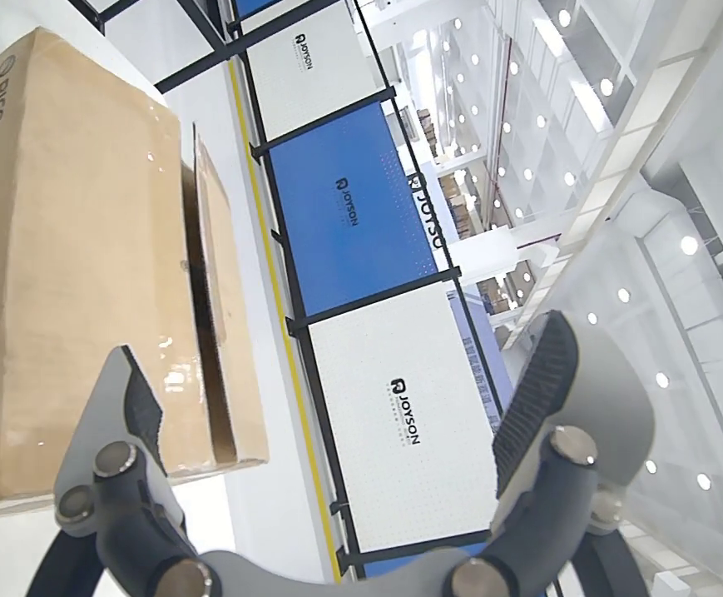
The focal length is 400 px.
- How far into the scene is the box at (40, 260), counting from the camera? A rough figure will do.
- 0.2 m
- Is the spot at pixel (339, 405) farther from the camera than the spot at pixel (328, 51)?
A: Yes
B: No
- B
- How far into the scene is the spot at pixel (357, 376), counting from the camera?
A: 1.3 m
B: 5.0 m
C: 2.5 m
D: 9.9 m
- C
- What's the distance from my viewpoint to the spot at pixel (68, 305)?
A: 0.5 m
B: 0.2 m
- B
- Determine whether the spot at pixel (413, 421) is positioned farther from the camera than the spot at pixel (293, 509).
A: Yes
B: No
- A
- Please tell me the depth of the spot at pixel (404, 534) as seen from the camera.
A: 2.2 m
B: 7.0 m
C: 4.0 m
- A
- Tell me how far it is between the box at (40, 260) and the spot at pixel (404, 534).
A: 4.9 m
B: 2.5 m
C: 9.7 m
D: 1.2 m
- B
